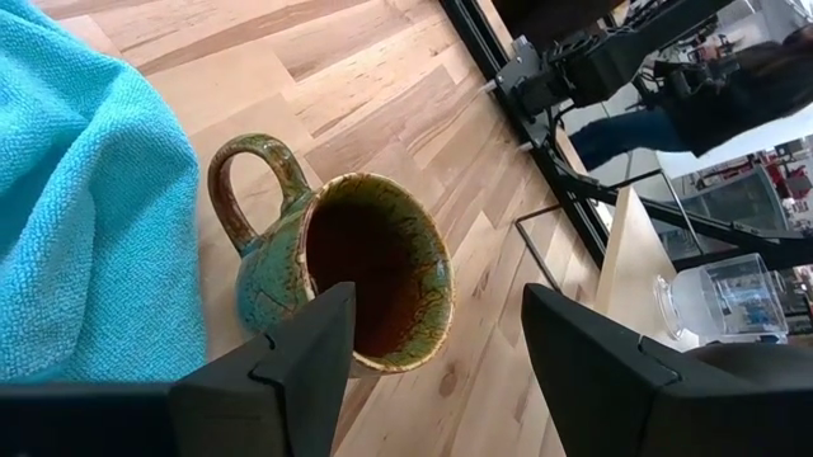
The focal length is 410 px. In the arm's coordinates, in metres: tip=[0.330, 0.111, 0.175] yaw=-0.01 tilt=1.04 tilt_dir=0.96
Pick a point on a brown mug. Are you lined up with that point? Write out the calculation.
Brown mug: pixel (362, 273)
Going straight down, the gripper lands at: (197, 370)
Error right in the image: about 0.072 m
Error up in the image: about 0.062 m
Image right, in the arm's axes = (cos(yaw), sin(yaw)) = (cos(-0.01), sin(-0.01)) = (1.000, -0.010)
Image up, in the arm's axes = (-sin(yaw), cos(yaw)) = (0.010, 1.000)
Move = error right * image right + error up * image up = 0.072 * (1.000, -0.010) + 0.062 * (0.010, 1.000) = (0.073, 0.061) m
Goal = tip + move = (0.330, 0.111) + (0.073, 0.061) = (0.403, 0.172) m
Distance to move = sqrt(0.073^2 + 0.061^2) = 0.095 m
Lined up (within 0.02 m)? 0.095 >= 0.02, so no
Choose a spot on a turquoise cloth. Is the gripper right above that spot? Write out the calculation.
Turquoise cloth: pixel (89, 216)
Going straight down, the gripper lands at: (197, 370)
Error right in the image: about -0.073 m
Error up in the image: about 0.064 m
Image right, in the arm's axes = (cos(yaw), sin(yaw)) = (cos(-0.01), sin(-0.01)) = (1.000, -0.010)
Image up, in the arm's axes = (-sin(yaw), cos(yaw)) = (0.010, 1.000)
Move = error right * image right + error up * image up = -0.073 * (1.000, -0.010) + 0.064 * (0.010, 1.000) = (-0.072, 0.065) m
Goal = tip + move = (0.330, 0.111) + (-0.072, 0.065) = (0.258, 0.176) m
Distance to move = sqrt((-0.072)^2 + 0.065^2) = 0.097 m
Lined up (within 0.02 m)? 0.097 >= 0.02, so no
